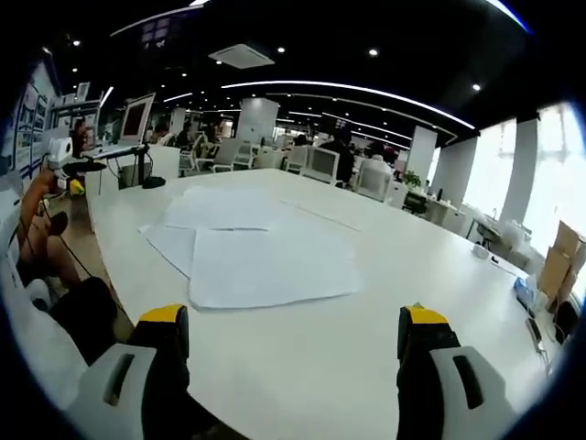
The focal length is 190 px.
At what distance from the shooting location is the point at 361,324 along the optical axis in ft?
0.783

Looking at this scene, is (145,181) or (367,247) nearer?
(367,247)

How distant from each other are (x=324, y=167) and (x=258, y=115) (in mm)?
4020

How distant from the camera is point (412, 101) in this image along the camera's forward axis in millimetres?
2880

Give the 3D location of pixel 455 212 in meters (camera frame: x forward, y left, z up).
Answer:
(2.318, -2.648, 0.165)

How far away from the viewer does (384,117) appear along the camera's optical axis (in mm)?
4975

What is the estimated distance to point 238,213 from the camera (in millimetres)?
505

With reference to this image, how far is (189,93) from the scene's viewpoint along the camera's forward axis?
4393mm

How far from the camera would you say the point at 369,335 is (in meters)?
0.218

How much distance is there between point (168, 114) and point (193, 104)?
0.970 metres

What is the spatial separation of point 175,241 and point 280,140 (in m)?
5.480

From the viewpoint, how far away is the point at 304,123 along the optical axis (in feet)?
16.803

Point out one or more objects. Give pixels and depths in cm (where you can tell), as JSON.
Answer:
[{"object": "table", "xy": [439, 275], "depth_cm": 39.3}, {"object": "person", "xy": [41, 229]}]

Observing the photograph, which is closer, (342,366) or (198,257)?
(342,366)

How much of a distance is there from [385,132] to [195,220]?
6.132m

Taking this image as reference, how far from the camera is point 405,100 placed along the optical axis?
2.965 meters

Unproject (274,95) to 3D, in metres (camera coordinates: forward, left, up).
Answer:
(5.050, 0.592, 3.934)

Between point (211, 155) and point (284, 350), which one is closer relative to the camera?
point (284, 350)
